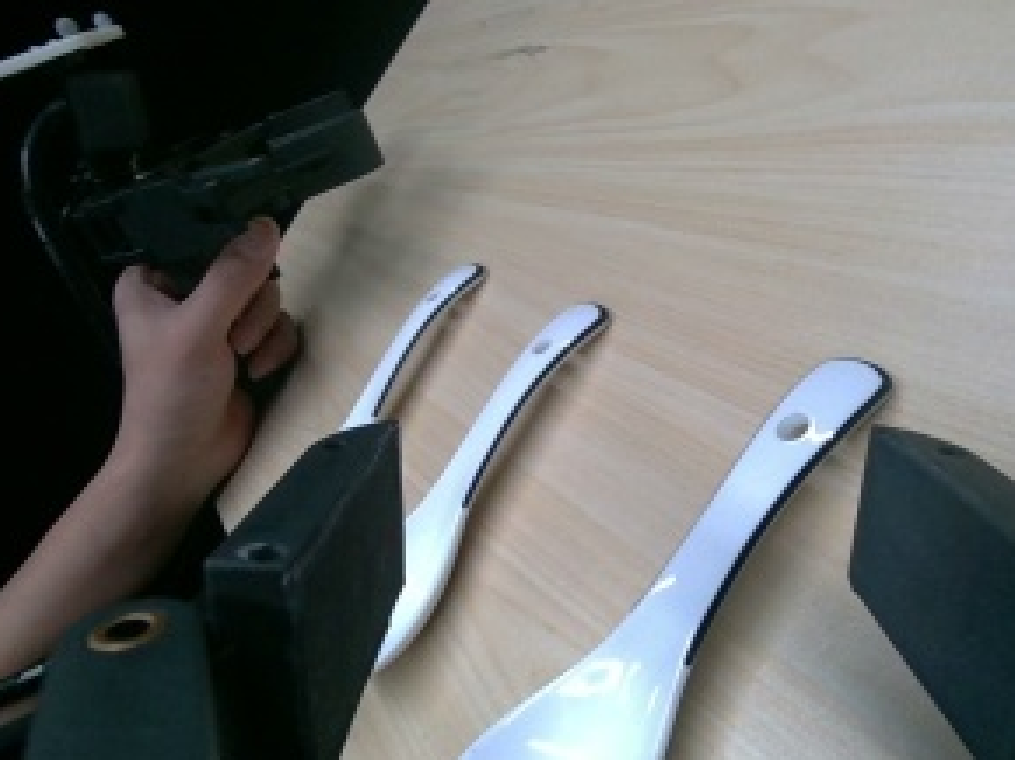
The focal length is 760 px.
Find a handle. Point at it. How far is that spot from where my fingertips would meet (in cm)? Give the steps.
Where the fingertips would meet: pixel (615, 460), depth ≈ 11.2 cm
Handle: pixel (838, 394), depth ≈ 14.8 cm
Forward = object depth − fingertip depth = 14.8 − 11.2 = 3.6 cm
Right of the fingertips ≈ 4.6 cm
Down from the fingertips ≈ -1.1 cm
Straight-line distance = √(forward² + right² + down²) = √(3.6² + 4.6² + (-1.1)²) = 5.9 cm
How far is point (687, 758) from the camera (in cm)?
14.5
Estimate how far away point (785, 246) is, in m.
0.18
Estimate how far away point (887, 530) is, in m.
0.09
